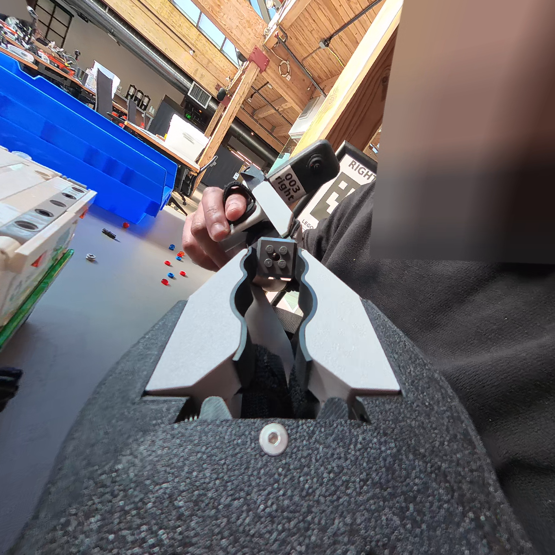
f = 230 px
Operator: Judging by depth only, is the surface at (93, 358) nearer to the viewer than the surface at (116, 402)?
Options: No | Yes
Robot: No
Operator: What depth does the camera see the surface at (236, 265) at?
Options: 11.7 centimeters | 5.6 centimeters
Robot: 11.7 centimeters
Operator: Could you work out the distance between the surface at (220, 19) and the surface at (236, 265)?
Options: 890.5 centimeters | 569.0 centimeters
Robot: 569.0 centimeters
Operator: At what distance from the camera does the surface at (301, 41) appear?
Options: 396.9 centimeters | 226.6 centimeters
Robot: 396.9 centimeters
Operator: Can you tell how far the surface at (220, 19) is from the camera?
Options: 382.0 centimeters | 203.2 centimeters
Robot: 382.0 centimeters
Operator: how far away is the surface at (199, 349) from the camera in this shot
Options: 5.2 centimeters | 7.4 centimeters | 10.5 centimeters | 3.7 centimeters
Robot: 7.4 centimeters
